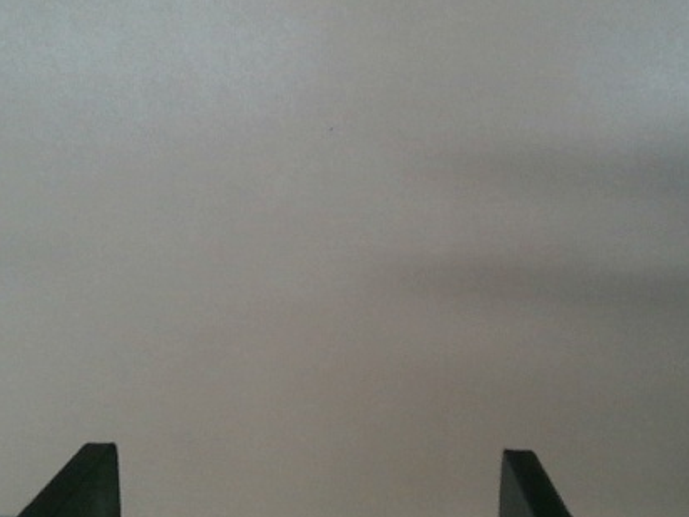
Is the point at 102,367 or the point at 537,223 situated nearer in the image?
the point at 537,223

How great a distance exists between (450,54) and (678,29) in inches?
7.28

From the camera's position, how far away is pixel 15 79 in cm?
53.2

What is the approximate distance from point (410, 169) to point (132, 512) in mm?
414

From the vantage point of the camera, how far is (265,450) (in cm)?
60.3

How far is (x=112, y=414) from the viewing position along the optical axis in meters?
0.597

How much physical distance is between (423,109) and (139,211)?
0.255m

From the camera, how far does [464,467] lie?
60.3 cm

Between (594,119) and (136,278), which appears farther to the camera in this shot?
(136,278)

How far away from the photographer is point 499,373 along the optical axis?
0.582 meters

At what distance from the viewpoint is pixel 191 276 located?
0.567 metres

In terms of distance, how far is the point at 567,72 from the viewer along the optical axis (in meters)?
0.522

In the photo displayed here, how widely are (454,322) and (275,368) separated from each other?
0.165 metres

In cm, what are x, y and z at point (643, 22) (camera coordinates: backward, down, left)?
(-51.2, -19.0, -24.1)

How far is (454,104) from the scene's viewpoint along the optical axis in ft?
1.737

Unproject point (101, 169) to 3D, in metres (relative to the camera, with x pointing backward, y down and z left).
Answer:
(-0.547, -0.075, 0.206)

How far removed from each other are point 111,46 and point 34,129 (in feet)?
0.318

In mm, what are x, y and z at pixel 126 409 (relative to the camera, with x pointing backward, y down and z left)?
(-596, 137, 199)

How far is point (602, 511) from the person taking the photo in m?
0.610

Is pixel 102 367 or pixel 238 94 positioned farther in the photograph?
pixel 102 367

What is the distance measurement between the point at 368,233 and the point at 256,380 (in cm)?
16.8
